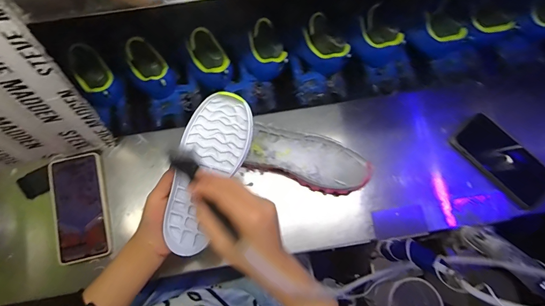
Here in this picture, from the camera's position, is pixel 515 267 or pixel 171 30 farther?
pixel 171 30

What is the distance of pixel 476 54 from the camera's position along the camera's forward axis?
69.6cm

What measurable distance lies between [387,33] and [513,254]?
390 mm

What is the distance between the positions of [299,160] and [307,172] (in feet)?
0.09

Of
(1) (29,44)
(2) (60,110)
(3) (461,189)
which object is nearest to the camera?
(1) (29,44)

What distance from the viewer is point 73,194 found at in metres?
0.49

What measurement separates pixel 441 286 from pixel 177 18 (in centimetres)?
71.4

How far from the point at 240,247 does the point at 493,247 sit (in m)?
0.37

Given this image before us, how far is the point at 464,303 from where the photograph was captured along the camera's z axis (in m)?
0.59

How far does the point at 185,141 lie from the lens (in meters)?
0.40

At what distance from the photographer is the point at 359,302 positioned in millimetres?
798

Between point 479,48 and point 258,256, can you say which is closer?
point 258,256

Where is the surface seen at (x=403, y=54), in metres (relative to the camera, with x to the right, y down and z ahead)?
(0.267, -0.205, 0.703)

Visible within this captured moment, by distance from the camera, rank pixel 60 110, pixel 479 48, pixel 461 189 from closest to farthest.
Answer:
pixel 60 110 < pixel 461 189 < pixel 479 48

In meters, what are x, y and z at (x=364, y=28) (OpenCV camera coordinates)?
(0.165, -0.228, 0.611)

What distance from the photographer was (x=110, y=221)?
0.51 metres

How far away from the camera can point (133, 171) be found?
54.4cm

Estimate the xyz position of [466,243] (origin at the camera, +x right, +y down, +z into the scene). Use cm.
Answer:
(29.7, 14.0, 54.1)

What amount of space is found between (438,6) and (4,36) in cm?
65.3

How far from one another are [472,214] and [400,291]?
0.643 feet

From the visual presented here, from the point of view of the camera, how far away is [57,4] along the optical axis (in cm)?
28.8

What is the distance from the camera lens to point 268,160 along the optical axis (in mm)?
528

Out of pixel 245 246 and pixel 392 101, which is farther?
pixel 392 101
